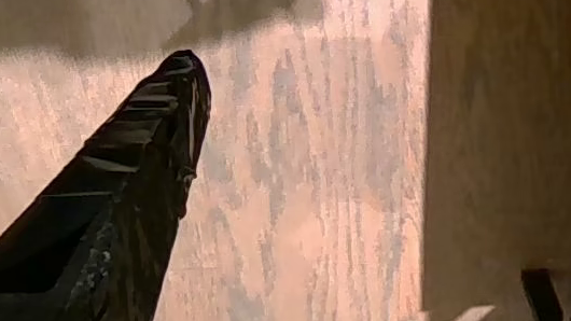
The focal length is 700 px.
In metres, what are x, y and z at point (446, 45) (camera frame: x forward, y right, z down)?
(0.414, 0.098, -0.071)

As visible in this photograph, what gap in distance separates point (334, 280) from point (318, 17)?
0.675 feet

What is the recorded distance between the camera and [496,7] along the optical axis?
39.9 centimetres

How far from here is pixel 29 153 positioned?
0.459 metres

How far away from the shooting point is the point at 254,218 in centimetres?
48.8

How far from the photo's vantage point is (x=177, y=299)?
52.6cm

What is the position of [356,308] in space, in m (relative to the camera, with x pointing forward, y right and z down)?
(0.535, 0.055, 0.112)

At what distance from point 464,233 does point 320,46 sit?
0.588 ft

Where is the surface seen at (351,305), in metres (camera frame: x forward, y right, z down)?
(0.533, 0.052, 0.109)

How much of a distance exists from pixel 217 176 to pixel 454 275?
19.3 cm

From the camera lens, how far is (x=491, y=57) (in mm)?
417

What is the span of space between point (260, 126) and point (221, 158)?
34 millimetres

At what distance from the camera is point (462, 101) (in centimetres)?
43.4

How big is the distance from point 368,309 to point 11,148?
0.886ft

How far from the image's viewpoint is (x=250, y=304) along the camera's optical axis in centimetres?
53.0

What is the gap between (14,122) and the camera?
0.447m

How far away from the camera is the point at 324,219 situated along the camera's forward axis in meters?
0.488

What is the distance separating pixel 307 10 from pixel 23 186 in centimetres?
21.4
